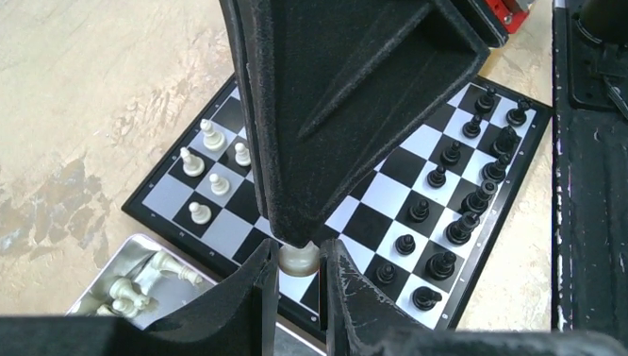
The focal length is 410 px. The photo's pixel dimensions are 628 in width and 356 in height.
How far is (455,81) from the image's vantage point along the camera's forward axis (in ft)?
0.355

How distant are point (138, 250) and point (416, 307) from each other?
21.8cm

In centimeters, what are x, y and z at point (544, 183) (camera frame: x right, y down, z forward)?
(20.5, 0.5, 35.2)

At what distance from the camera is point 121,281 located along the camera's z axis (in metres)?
0.318

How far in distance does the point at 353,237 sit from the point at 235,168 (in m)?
0.120

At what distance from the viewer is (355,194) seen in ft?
1.120

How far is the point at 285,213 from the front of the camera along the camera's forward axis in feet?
0.392

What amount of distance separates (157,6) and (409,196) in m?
0.363

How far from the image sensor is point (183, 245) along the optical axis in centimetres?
33.3

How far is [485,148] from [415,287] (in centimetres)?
13.9

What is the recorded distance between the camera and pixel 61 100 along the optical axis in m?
0.423

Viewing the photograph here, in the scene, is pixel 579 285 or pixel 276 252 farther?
pixel 579 285

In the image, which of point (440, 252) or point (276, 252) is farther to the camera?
point (440, 252)

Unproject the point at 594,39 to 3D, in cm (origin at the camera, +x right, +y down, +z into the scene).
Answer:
(27.9, -13.8, 39.1)

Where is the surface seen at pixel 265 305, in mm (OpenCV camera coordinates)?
(-12, 31, 100)

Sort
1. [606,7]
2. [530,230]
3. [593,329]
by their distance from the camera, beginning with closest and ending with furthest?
[593,329] < [530,230] < [606,7]

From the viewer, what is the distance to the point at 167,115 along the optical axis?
40.7cm

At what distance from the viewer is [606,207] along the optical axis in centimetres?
33.4

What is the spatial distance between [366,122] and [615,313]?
30.9 cm

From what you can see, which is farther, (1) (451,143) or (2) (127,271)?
(1) (451,143)

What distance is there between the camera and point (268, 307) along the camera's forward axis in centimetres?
10.6

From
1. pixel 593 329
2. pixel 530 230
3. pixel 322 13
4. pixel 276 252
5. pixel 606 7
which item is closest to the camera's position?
pixel 322 13

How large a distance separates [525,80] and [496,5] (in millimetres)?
349
